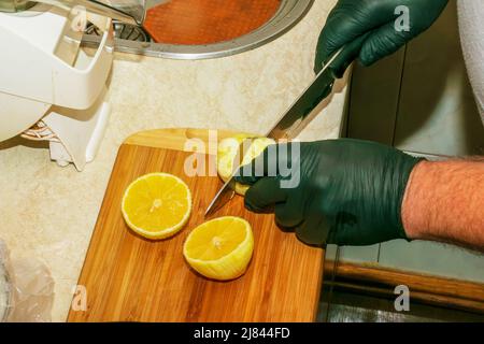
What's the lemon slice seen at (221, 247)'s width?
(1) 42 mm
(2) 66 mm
(2) 66 mm
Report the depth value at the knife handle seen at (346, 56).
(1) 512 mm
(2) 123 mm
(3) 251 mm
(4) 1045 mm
(4) 1045 mm
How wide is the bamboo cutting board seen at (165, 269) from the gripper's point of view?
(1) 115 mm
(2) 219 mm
(2) 219 mm
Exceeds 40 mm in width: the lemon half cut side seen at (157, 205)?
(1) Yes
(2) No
(1) Yes
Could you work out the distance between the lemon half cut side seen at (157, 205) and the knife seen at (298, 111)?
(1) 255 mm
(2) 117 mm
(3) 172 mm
(3) 172 mm
